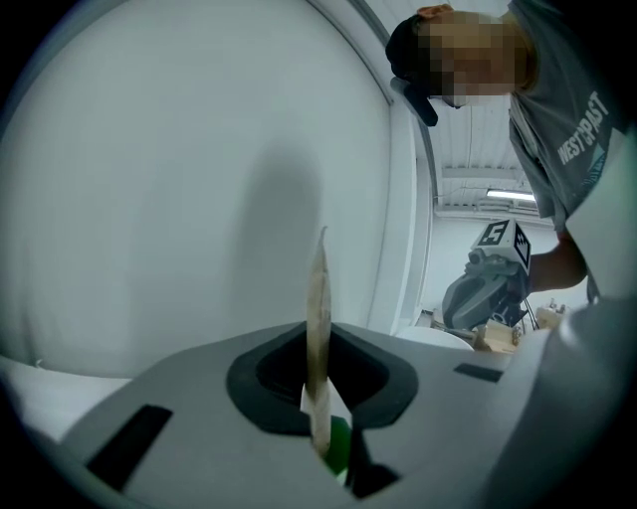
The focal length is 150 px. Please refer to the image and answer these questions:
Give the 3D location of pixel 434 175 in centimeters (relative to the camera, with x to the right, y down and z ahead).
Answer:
(200.6, -136.9, 205.7)

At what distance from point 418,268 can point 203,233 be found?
202.7 cm

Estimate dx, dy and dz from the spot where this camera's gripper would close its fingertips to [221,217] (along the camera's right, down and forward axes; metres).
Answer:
(-0.207, -0.129, 0.161)

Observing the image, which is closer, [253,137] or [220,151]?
[220,151]

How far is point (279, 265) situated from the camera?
39.6cm

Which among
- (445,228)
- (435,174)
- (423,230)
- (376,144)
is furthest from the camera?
(445,228)

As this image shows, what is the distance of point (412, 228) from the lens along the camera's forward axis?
3.101ft

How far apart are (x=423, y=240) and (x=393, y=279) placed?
3.748ft

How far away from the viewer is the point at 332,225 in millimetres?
549

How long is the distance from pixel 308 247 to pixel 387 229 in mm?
722

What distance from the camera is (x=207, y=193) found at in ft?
0.796

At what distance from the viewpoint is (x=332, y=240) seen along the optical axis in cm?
56.0

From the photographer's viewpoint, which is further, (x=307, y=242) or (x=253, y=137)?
(x=307, y=242)

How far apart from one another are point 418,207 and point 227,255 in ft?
6.967

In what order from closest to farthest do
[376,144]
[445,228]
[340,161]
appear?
[340,161] → [376,144] → [445,228]

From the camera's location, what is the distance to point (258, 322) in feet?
1.193

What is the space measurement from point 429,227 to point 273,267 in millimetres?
2811

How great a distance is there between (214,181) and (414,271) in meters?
2.022

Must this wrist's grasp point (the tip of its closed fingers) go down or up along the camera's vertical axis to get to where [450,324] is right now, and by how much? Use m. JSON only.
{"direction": "down", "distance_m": 0.037}

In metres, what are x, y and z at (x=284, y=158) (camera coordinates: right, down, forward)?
(-0.093, -0.257, 0.358)

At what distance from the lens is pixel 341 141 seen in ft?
1.748

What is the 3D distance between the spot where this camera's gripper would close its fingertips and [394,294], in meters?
0.947

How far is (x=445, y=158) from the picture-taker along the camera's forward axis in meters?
1.734

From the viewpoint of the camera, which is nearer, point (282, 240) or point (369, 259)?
point (282, 240)

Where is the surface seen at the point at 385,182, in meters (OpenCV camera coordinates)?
(0.458, -0.494, 0.927)

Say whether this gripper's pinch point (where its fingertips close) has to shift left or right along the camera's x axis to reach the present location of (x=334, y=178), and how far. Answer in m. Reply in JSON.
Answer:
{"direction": "right", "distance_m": 0.052}

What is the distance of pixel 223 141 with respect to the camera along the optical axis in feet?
0.788
